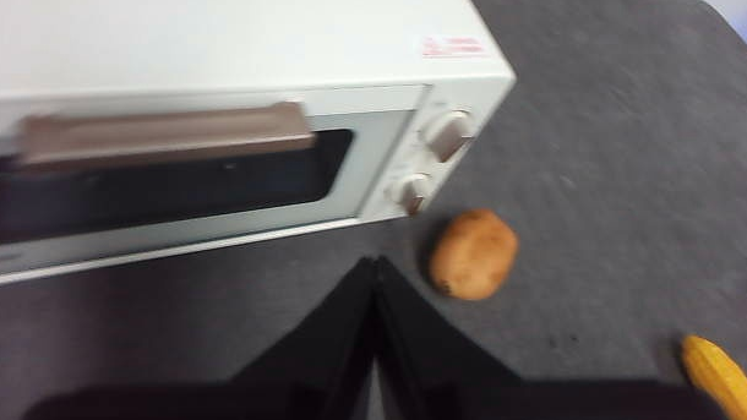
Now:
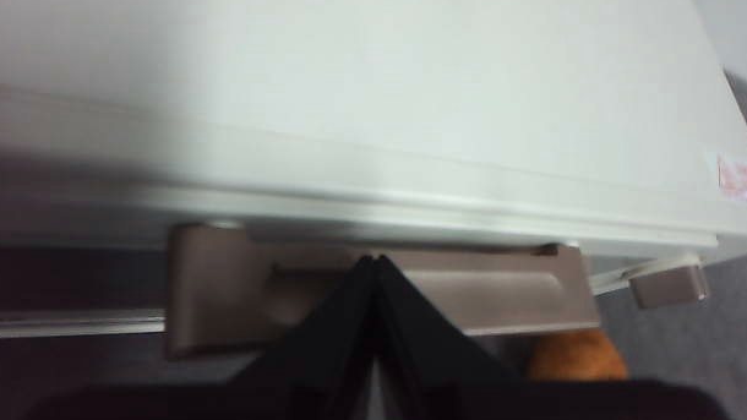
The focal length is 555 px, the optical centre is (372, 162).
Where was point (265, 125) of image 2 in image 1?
[55, 74]
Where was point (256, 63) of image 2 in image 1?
[52, 51]
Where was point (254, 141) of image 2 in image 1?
[49, 81]
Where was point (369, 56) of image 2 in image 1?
[122, 36]
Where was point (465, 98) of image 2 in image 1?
[190, 44]
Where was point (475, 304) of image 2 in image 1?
[203, 140]
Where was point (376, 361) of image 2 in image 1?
on the gripper
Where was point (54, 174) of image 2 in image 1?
out of view
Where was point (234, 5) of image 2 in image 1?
[40, 30]
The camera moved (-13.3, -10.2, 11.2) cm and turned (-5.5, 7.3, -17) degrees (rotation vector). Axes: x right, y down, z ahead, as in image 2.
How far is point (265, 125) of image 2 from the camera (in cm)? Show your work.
Same point in image 1: (55, 74)
Lens distortion: small
Without the rotation = (55, 74) rotated by (5.5, -7.3, 17) degrees = (-3, -102)
Shift in x = -3 − 265 = -268 px
Pixels from centre = -3 − 372 = -375 px
Depth = (focal length × move right − pixels from centre × move ahead) ÷ shift = (555 × (-13.3) − (-375) × 11.2) ÷ (-268) = (-7381.5 − (-4200)) ÷ (-268) = -3181.5 ÷ (-268) = 11.9 cm
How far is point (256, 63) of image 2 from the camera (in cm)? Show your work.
Same point in image 1: (52, 51)
Lens distortion: small
Without the rotation = (52, 51) rotated by (5.5, -7.3, 17) degrees = (0, -129)
Shift in x = 0 − 256 = -256 px
Pixels from centre = 0 − 372 = -372 px
Depth = (focal length × move right − pixels from centre × move ahead) ÷ shift = (555 × (-13.3) − (-372) × 11.2) ÷ (-256) = (-7381.5 − (-4166.4)) ÷ (-256) = -3215.1 ÷ (-256) = 12.6 cm
